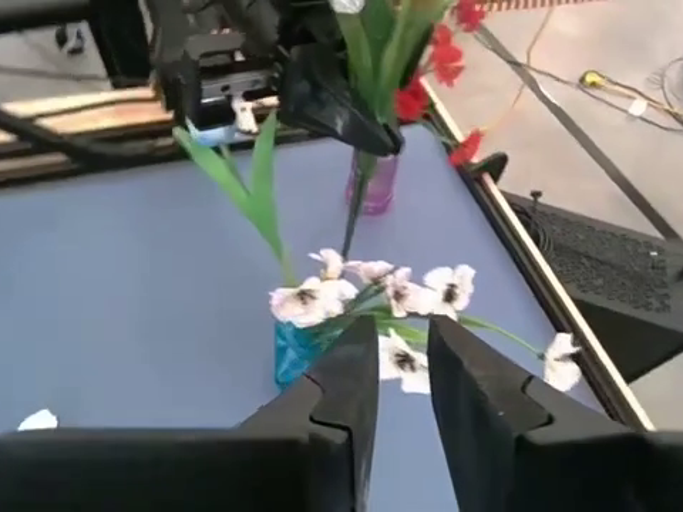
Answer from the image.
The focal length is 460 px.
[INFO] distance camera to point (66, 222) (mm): 600
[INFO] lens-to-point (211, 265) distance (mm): 580
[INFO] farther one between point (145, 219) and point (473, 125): point (473, 125)
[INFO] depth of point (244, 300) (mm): 554
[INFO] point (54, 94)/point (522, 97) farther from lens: point (522, 97)
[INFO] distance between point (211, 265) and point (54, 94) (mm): 471
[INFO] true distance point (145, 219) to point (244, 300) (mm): 183
